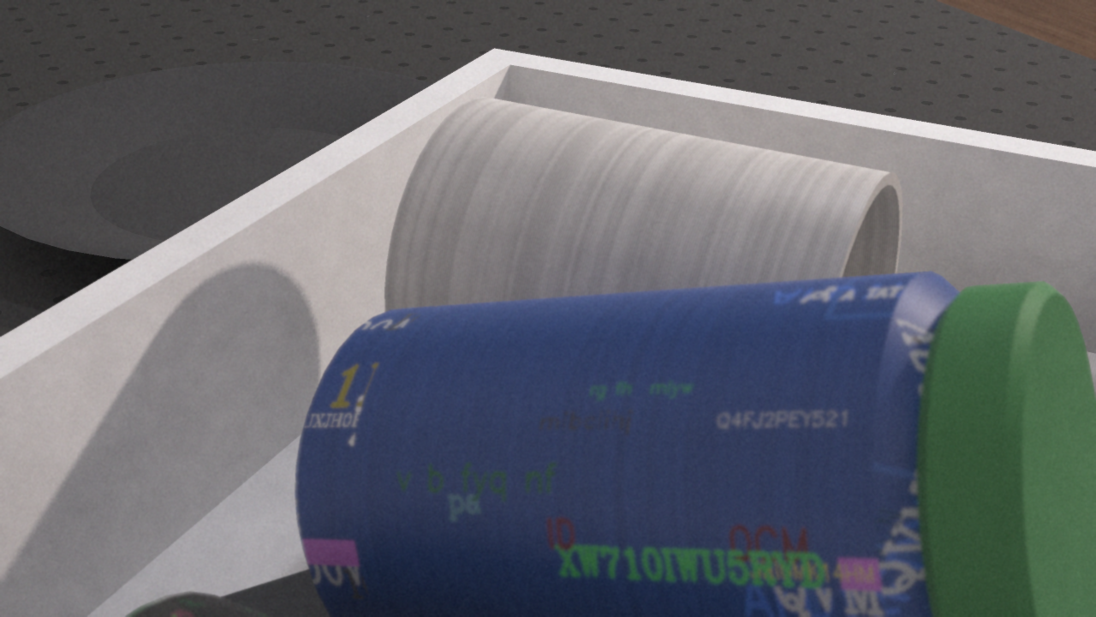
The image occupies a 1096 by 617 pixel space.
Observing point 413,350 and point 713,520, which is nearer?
point 713,520

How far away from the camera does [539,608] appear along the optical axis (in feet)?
0.78

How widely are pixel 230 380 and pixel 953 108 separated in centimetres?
41.7

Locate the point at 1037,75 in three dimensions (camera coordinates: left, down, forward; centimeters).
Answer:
(-24.4, -11.6, 70.5)

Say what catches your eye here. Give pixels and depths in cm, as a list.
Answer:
- jar [709,455]: 21.8 cm

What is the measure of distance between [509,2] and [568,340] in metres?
0.59

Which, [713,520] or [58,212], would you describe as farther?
[58,212]

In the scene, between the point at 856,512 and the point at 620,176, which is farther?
the point at 620,176

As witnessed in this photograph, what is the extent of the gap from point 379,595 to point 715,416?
0.07 m

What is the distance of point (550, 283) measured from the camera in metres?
0.33

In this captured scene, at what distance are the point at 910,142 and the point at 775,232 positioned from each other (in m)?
0.13

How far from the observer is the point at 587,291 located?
0.33 m

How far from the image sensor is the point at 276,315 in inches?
14.96

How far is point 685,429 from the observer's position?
8.73 inches

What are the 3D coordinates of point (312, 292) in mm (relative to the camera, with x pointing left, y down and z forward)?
(66, -4, 394)

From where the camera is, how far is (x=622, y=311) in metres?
0.25

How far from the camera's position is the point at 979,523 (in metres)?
0.20

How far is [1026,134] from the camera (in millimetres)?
633
